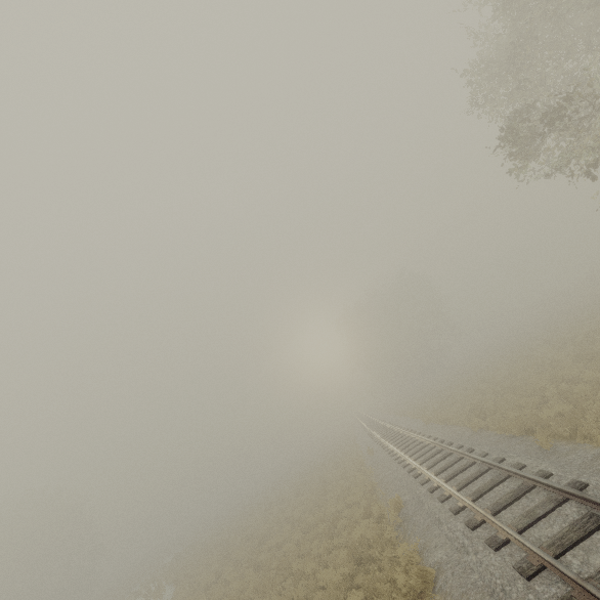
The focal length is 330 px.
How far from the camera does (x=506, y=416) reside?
1510cm

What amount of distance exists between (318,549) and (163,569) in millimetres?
30099

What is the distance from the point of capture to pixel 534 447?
1062 cm

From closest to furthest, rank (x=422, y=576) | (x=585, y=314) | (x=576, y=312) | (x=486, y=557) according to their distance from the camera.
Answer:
(x=486, y=557) < (x=422, y=576) < (x=585, y=314) < (x=576, y=312)

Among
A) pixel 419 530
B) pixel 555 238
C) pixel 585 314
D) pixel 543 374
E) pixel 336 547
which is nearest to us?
pixel 419 530

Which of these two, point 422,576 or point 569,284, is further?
point 569,284

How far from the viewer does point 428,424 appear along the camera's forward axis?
23.0 meters

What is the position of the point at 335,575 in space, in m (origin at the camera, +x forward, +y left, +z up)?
(10.63, -1.13, -8.81)

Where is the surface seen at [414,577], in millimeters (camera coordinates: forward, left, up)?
(7844, -2692, -6541)

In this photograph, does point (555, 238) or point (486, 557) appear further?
point (555, 238)

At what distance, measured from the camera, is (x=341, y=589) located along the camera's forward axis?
388 inches

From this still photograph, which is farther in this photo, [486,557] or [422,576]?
[422,576]

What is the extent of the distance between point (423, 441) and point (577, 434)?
31.8ft

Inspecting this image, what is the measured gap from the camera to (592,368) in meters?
14.6
